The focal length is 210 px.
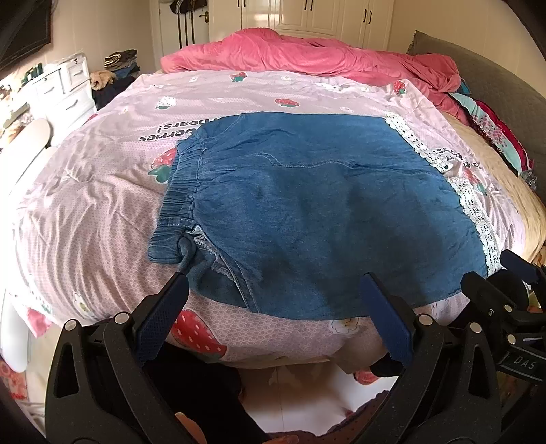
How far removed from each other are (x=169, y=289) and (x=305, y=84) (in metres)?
0.673

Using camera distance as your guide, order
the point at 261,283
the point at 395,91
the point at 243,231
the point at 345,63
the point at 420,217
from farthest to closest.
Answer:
the point at 345,63 > the point at 395,91 > the point at 420,217 > the point at 243,231 > the point at 261,283

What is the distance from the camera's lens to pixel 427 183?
10.50 inches

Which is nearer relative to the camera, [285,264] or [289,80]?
[285,264]

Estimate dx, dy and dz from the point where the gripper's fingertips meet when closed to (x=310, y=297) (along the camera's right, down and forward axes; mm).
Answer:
(32, 32, 36)

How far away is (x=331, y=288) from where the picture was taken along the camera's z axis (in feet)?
0.567

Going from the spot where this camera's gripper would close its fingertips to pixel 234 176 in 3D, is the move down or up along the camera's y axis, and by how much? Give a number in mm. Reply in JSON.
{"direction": "up", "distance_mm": 81}

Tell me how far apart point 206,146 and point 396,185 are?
0.272 m

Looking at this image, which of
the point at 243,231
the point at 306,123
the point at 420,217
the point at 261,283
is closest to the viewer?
the point at 261,283

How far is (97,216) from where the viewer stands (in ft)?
0.665

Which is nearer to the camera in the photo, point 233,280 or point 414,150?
point 233,280

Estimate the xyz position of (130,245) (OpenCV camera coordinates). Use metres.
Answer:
(-0.152, 0.029, 0.186)

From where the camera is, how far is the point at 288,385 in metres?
0.458

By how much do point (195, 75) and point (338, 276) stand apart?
0.748 metres

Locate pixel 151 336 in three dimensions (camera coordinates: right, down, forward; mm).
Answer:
(-49, 48, 65)

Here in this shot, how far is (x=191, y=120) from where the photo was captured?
0.361 m

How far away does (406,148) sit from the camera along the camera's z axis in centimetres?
37.1

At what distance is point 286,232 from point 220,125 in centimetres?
22.5

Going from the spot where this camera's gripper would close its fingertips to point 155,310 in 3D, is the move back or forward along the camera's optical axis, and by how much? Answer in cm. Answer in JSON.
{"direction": "back", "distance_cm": 5.9}

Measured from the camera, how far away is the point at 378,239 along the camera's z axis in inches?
7.95

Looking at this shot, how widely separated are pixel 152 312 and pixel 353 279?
0.543 ft

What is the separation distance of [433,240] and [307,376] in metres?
0.519

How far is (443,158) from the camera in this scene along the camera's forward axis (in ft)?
1.149

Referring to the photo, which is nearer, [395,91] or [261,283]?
[261,283]

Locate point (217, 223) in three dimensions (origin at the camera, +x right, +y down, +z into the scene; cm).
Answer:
(-5.0, 0.5, 18.7)

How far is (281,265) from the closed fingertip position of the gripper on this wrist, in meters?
0.046

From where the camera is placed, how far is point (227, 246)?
17.2 cm
